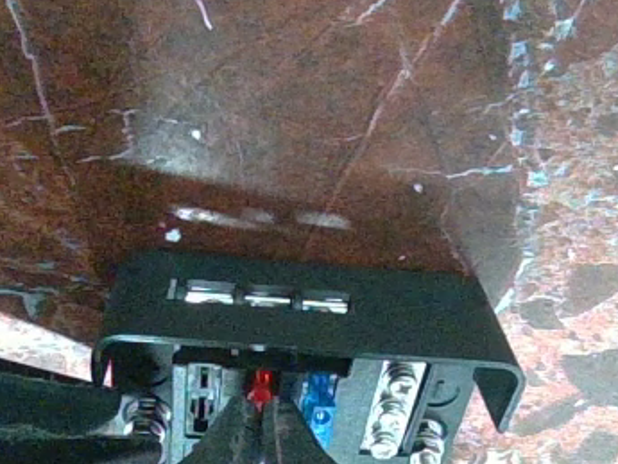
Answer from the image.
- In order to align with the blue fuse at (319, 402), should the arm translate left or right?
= right
